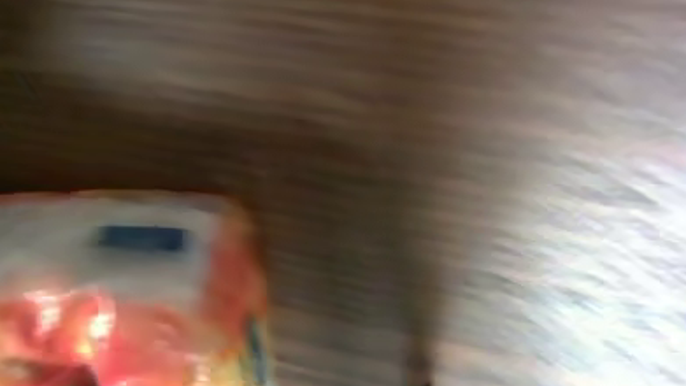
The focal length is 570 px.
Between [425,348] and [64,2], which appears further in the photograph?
[425,348]

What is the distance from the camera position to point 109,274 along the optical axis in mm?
66

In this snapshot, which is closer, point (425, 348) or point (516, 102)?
point (516, 102)

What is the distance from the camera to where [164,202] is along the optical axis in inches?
2.91

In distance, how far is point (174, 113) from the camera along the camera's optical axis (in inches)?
2.71

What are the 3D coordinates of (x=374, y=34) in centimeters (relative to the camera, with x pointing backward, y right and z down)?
(-6.2, 0.3, -1.7)

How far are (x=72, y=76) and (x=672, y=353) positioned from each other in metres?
0.087

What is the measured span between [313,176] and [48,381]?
0.044m

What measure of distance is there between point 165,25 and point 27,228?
0.108 ft

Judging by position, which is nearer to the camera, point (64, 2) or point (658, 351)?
point (64, 2)

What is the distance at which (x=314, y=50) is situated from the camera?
0.208 feet

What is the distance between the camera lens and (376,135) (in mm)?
68

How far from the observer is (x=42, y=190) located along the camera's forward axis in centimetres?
7.8

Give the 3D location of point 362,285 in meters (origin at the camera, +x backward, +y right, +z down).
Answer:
(-0.081, 0.002, 0.013)

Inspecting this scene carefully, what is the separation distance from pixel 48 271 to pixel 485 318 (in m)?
0.059

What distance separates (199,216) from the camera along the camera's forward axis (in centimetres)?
7.2

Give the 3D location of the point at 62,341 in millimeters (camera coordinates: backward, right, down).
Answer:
(-66, -35, 19)

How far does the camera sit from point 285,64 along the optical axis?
0.211 ft

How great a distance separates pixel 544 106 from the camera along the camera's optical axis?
0.066 meters
